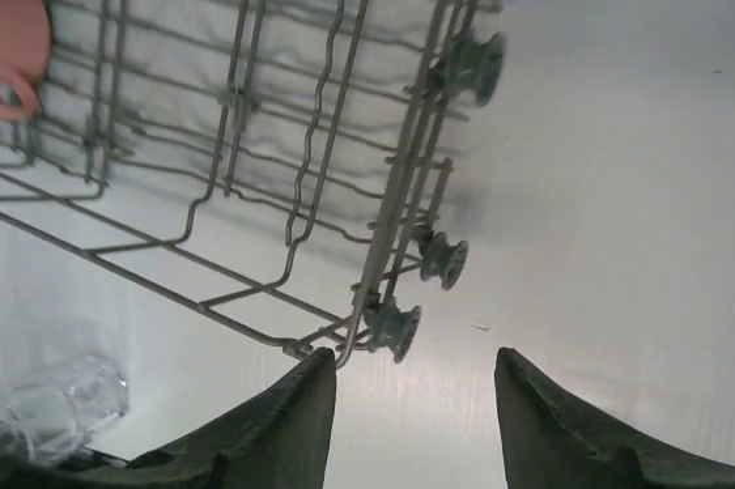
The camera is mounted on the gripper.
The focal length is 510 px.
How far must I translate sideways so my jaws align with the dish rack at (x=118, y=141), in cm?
About 22.9 centimetres left.
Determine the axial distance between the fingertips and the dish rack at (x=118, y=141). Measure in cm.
25.2 centimetres along the approach axis.
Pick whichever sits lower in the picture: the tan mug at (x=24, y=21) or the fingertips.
In the picture, the fingertips appear lower than the tan mug at (x=24, y=21).
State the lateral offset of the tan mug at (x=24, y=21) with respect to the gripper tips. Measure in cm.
28.2 centimetres left to line up with the tan mug at (x=24, y=21).
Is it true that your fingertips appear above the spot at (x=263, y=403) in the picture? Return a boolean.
True.
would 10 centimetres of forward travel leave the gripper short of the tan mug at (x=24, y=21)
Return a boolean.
true
